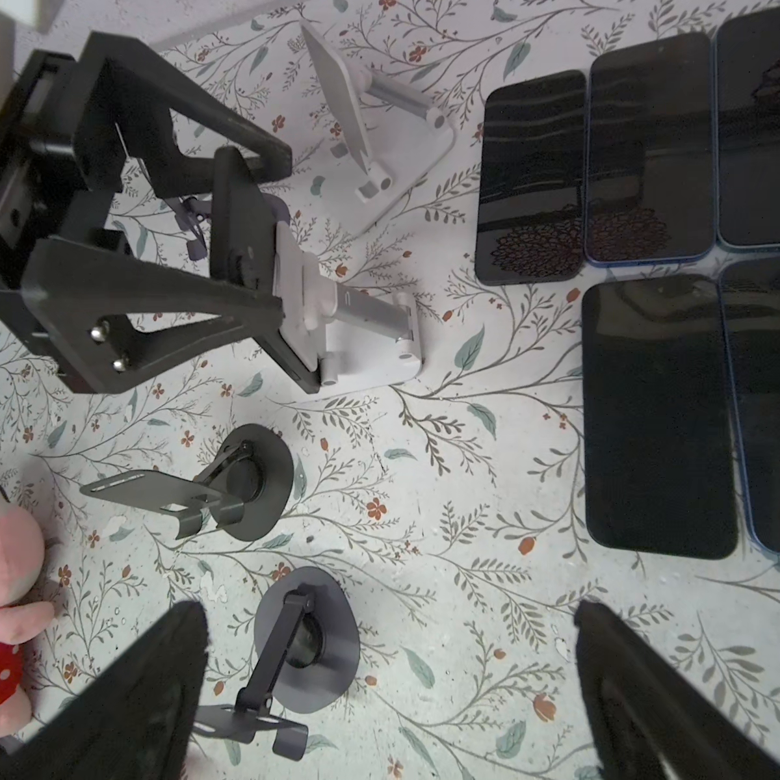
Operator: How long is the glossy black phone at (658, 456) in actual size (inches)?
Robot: 6 in
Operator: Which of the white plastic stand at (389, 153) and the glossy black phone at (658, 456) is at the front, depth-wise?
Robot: the glossy black phone
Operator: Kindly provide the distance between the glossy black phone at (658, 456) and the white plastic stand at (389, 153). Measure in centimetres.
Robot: 29 cm
